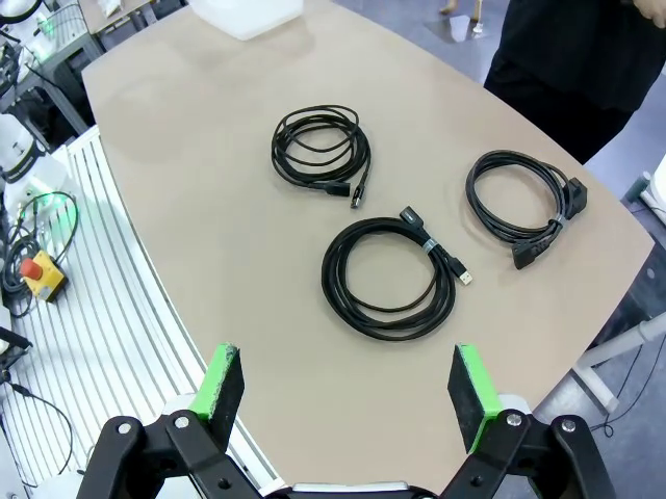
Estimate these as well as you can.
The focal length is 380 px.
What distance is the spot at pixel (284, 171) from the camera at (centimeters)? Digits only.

51.5

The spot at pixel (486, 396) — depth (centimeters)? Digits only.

10.0

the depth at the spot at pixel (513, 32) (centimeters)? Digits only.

59.5

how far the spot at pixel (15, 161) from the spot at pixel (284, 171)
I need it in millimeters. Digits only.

688

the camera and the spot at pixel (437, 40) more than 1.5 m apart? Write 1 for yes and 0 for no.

1

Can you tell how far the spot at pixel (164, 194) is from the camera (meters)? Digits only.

0.535

